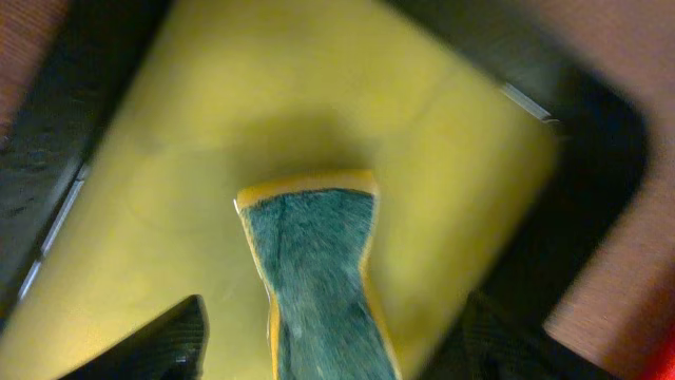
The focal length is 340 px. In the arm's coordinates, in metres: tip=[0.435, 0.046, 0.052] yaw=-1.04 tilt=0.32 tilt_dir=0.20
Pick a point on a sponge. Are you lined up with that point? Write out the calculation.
Sponge: pixel (306, 214)
Spot straight below the gripper: (326, 266)
Error right in the picture ≈ -0.008 m
Error up in the picture ≈ 0.021 m
Picture right, in the arm's axes = (cos(yaw), sin(yaw)) = (cos(-1.04), sin(-1.04)) = (0.506, -0.862)
Picture up, in the arm's axes = (-sin(yaw), cos(yaw)) = (0.862, 0.506)
Move = error right * picture right + error up * picture up = -0.008 * (0.506, -0.862) + 0.021 * (0.862, 0.506) = (0.014, 0.018) m
Target = tip + move = (0.435, 0.046) + (0.014, 0.018) = (0.449, 0.064) m
Distance to move = sqrt(0.014^2 + 0.018^2) = 0.023 m
Lined up (within 0.02 m)? 0.023 >= 0.02, so no
